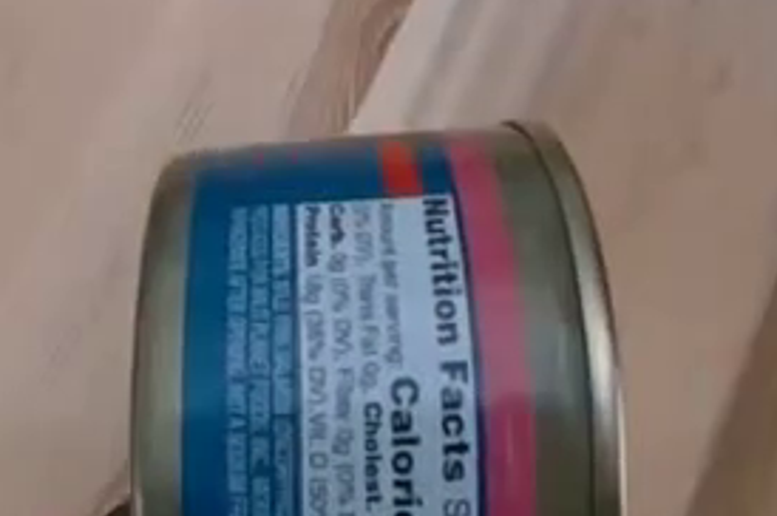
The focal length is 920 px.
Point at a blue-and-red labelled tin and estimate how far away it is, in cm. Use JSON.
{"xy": [381, 412], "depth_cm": 8.2}
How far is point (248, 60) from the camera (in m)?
0.18
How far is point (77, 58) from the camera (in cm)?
18.4
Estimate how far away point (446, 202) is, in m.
0.09
